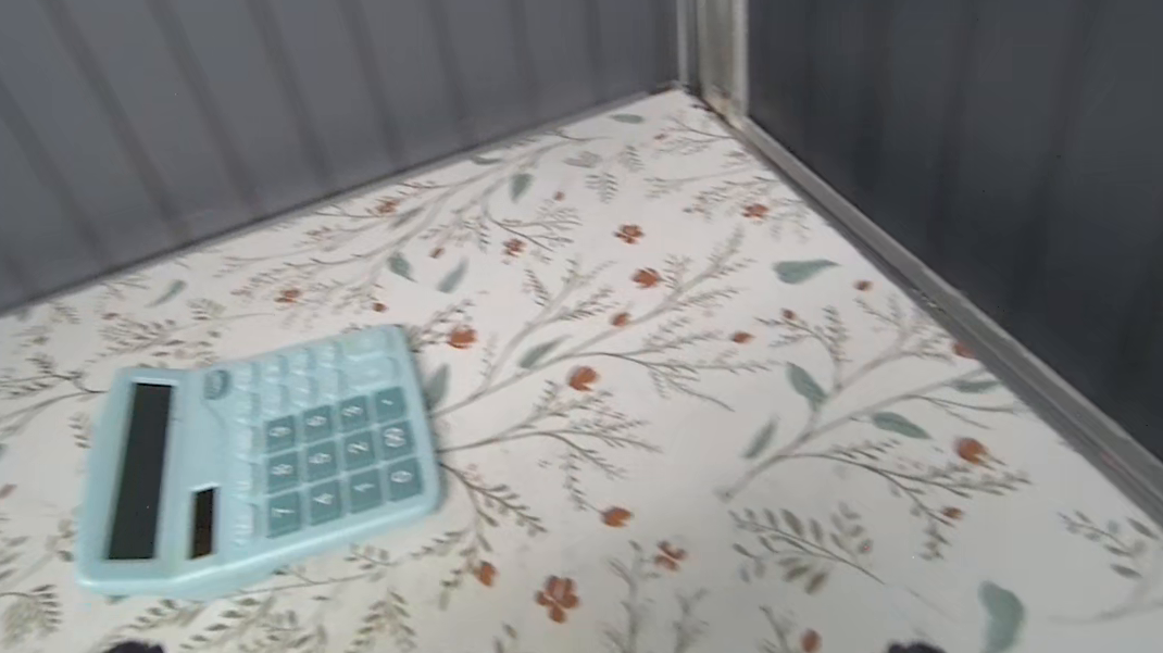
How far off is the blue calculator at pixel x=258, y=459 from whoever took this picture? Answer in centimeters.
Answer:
Approximately 33.3 centimeters.
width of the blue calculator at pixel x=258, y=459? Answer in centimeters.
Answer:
My estimate is 14.7 centimeters.
